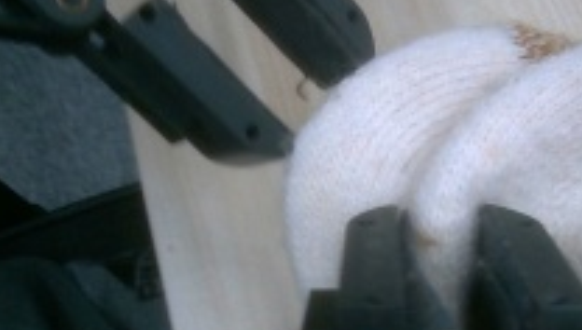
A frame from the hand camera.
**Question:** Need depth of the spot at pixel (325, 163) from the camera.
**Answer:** Roughly 10.4 cm.

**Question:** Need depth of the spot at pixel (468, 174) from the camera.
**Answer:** Roughly 9.5 cm.

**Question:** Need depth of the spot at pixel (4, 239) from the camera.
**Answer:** Roughly 36.9 cm.

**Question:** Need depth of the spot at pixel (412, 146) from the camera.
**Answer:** Roughly 10.4 cm.

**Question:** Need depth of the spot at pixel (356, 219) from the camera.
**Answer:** Roughly 9.8 cm.

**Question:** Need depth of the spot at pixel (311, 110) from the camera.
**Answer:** Roughly 20.0 cm.

